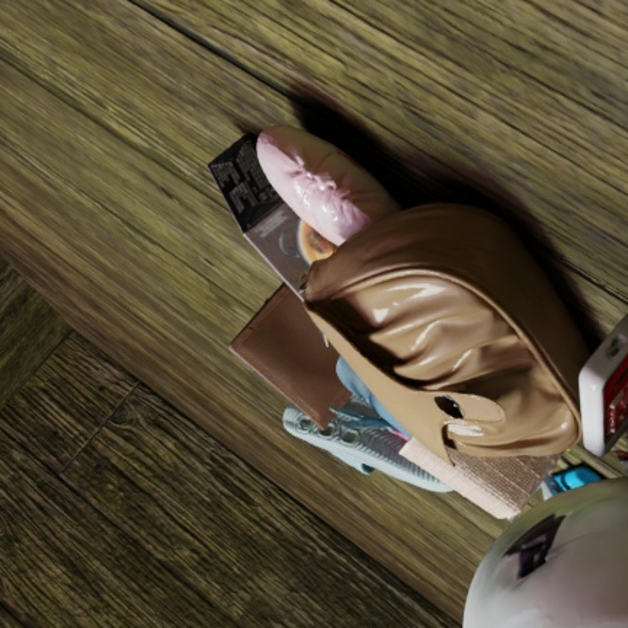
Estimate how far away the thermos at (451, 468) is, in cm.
123.3
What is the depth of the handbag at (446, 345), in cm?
85.7
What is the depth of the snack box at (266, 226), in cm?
101.1
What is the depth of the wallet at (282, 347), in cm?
128.5
